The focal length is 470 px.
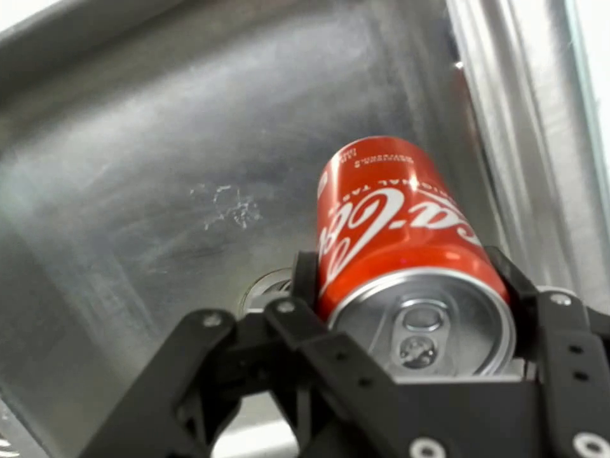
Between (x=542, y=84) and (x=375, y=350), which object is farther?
(x=542, y=84)

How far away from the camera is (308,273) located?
0.14m

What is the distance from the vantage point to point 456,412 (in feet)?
0.29

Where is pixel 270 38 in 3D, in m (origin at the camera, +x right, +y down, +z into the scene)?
(-0.020, -0.112, 0.275)

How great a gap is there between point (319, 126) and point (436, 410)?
0.786ft

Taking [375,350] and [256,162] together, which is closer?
[375,350]

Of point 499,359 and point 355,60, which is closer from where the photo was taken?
point 499,359

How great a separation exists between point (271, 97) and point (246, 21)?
5.1cm

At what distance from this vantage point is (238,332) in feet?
0.39

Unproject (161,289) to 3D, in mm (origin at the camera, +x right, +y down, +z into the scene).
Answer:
(-119, 50, 386)

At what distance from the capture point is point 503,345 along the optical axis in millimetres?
135

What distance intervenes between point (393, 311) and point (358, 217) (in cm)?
3.6

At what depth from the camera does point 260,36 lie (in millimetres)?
268

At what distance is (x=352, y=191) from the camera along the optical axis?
17.1cm

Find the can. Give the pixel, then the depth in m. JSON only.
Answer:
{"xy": [396, 209], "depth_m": 0.152}

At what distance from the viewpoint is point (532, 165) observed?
229 millimetres

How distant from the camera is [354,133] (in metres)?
0.30

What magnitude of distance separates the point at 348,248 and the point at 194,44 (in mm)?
190
